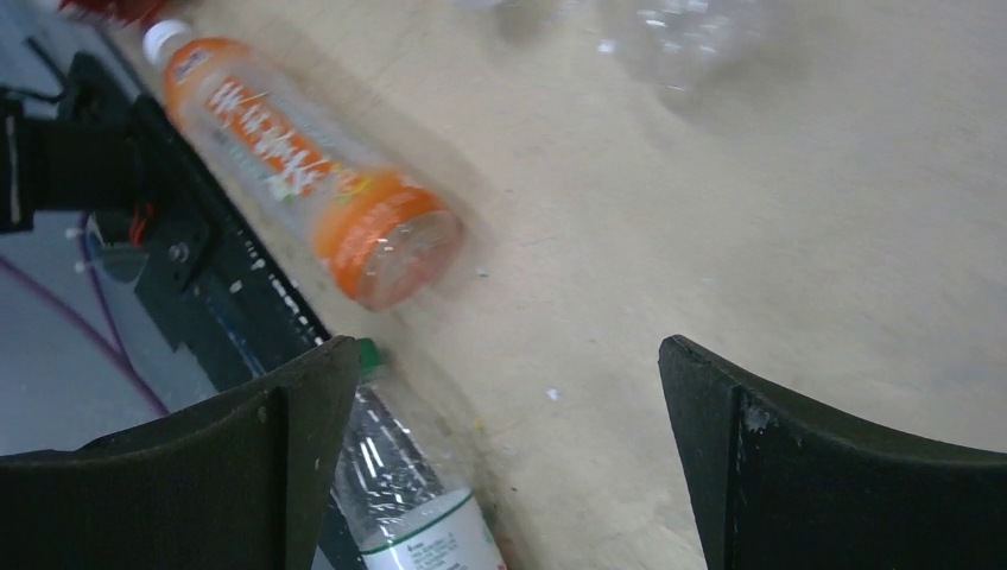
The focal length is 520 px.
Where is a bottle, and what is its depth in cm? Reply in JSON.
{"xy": [379, 228], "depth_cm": 21.9}
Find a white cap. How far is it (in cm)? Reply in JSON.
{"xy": [169, 29], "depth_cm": 29.0}
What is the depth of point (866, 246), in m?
0.191
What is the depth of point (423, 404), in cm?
30.0
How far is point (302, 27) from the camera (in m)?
0.300
